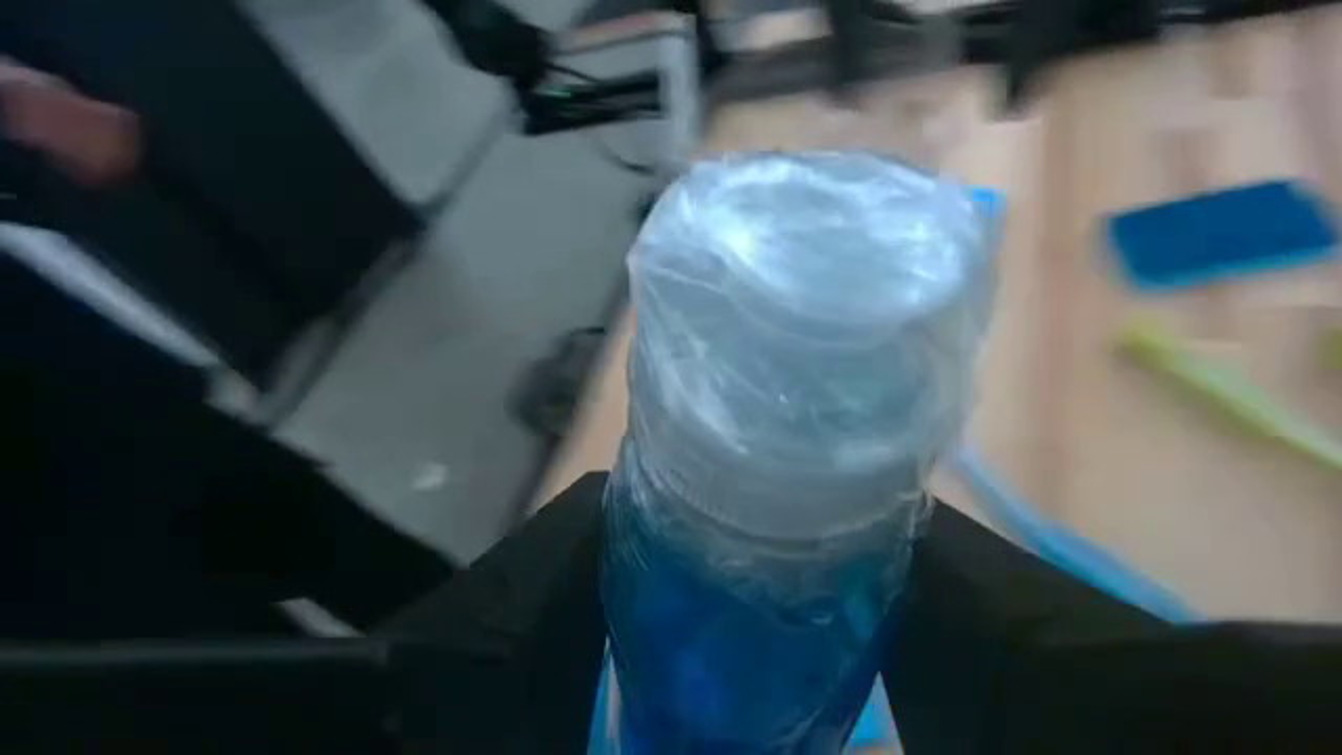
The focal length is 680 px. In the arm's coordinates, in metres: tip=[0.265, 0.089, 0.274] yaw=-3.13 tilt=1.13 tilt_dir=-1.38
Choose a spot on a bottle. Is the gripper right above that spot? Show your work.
Bottle: at (812, 265)
Spot straight below the gripper: (730, 496)
Offset right in the picture ≈ 0.022 m
Offset up in the picture ≈ 0.000 m
Picture right, in the arm's axes = (cos(yaw), sin(yaw)) = (cos(-3.13), sin(-3.13)) = (-1.000, -0.012)
Picture up, in the arm's axes = (-sin(yaw), cos(yaw)) = (0.012, -1.000)
Move = offset right × picture right + offset up × picture up = 0.022 × (-1.000, -0.012) + 0.000 × (0.012, -1.000) = (-0.022, 0.000) m
Goal = tip + move = (0.265, 0.089) + (-0.022, 0.000) = (0.243, 0.089) m
Distance to move = √((-0.022)² + 0.000²) = 0.022 m
Lined up (within 0.02 m)? 0.022 ≥ 0.02, so no
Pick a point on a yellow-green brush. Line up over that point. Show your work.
Yellow-green brush: at (1208, 378)
Spot straight below the gripper: (730, 496)
Offset right in the picture ≈ 0.201 m
Offset up in the picture ≈ 0.184 m
Picture right, in the arm's axes = (cos(yaw), sin(yaw)) = (cos(-3.13), sin(-3.13)) = (-1.000, -0.012)
Picture up, in the arm's axes = (-sin(yaw), cos(yaw)) = (0.012, -1.000)
Move = offset right × picture right + offset up × picture up = 0.201 × (-1.000, -0.012) + 0.184 × (0.012, -1.000) = (-0.199, -0.186) m
Goal = tip + move = (0.265, 0.089) + (-0.199, -0.186) = (0.066, -0.097) m
Distance to move = √((-0.199)² + (-0.186)²) = 0.272 m
Lined up to begin with (within 0.02 m)? 0.272 ≥ 0.02, so no
